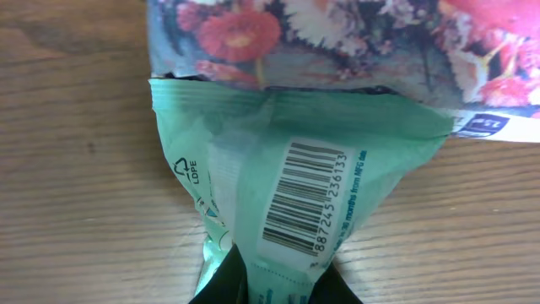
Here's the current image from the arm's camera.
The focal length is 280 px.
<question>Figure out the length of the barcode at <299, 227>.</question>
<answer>1.1 inches</answer>
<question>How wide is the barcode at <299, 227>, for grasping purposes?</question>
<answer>0.6 inches</answer>
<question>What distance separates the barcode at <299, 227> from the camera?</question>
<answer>2.6 inches</answer>
